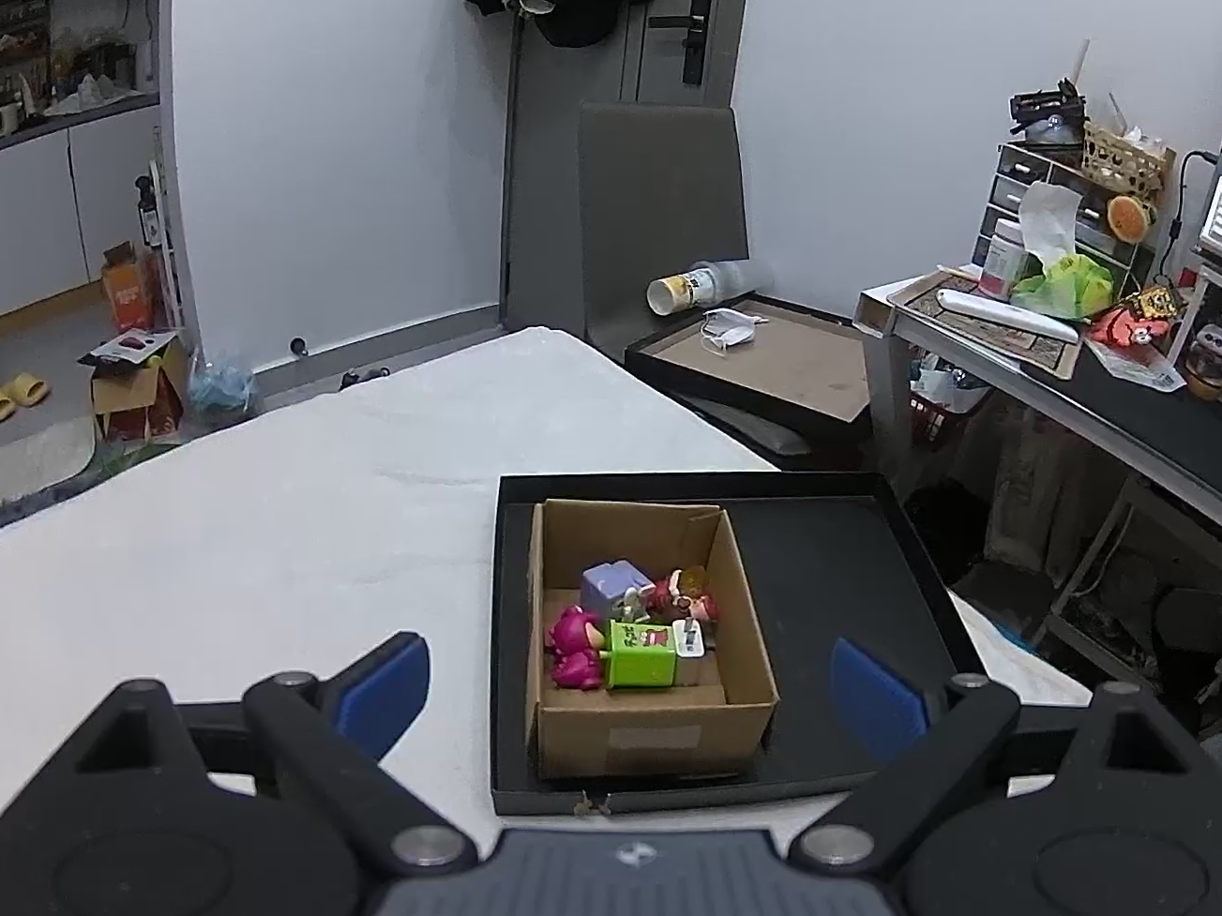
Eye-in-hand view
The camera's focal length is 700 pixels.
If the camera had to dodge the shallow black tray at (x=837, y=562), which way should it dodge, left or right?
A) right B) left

B) left

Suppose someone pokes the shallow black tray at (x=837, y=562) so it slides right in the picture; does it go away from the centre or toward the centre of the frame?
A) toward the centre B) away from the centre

B) away from the centre

